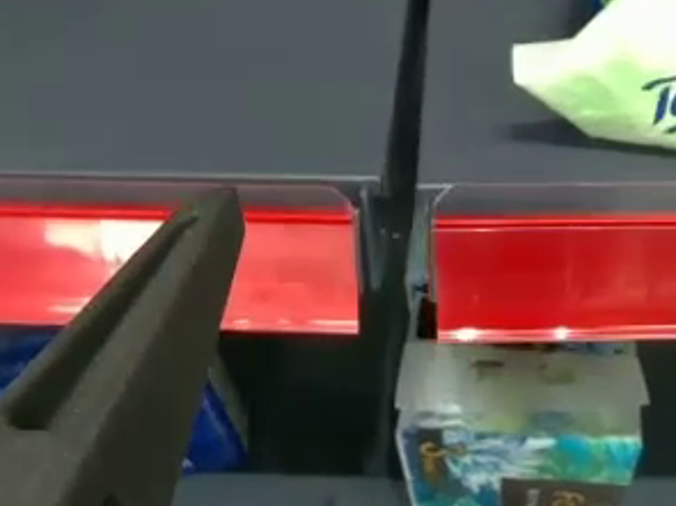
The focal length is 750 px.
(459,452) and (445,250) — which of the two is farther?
(459,452)

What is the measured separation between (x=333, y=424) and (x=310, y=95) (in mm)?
433

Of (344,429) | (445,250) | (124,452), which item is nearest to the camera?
(124,452)

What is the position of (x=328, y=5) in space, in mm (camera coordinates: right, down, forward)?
(-3, -93, 283)

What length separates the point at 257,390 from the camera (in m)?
0.666

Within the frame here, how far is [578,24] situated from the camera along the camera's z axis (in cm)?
26.3

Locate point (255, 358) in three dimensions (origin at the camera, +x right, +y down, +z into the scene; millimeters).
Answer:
(-69, 93, 685)

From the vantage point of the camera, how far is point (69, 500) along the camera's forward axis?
0.076 m

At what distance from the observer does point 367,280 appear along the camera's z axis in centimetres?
22.8

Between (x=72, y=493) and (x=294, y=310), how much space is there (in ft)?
0.512

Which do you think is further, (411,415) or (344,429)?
(344,429)

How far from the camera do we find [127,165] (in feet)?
0.786

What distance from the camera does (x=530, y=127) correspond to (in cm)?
22.9

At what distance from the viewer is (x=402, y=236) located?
0.769 ft

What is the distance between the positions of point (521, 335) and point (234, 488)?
0.450 m

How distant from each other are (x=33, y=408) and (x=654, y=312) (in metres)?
0.177

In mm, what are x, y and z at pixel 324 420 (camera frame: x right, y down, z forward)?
(-9, 140, 639)

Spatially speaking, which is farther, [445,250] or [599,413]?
[599,413]

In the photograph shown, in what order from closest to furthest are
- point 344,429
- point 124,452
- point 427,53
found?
point 124,452 → point 427,53 → point 344,429

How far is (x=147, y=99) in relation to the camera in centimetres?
26.0

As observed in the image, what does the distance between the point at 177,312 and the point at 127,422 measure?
0.058 ft

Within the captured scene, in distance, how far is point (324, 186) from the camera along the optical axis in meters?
0.223
